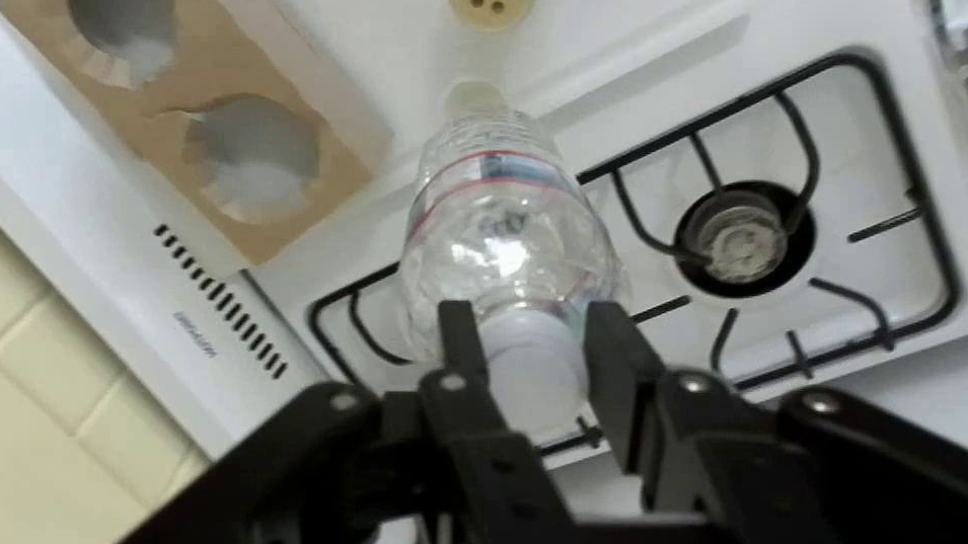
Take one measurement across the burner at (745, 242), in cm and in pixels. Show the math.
True span ≈ 8.9 cm
Edges: (742, 183), (749, 296)
Span in the image = √((749 − 742)² + (296 − 183)²) = 113 px
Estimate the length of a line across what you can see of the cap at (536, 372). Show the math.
True span ≈ 2.9 cm
Edges: (523, 309), (549, 431)
Span in the image = √((549 − 523)² + (431 − 309)²) = 125 px
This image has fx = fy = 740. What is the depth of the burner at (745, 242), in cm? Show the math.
Depth = focal length × true span ÷ span in the image = 740 × 8.9 ÷ 113 = 58.3 cm
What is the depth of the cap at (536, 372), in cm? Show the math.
Depth = focal length × true span ÷ span in the image = 740 × 2.9 ÷ 125 = 17.2 cm
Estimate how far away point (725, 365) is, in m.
0.61
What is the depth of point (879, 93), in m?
0.48
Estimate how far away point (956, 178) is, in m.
0.49
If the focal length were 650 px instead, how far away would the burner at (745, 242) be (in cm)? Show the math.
Depth = focal length × true span ÷ span in the image = 650 × 8.9 ÷ 113 = 51.2 cm
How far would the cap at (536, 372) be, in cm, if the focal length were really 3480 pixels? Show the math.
Depth = focal length × true span ÷ span in the image = 3480 × 2.9 ÷ 125 = 80.7 cm
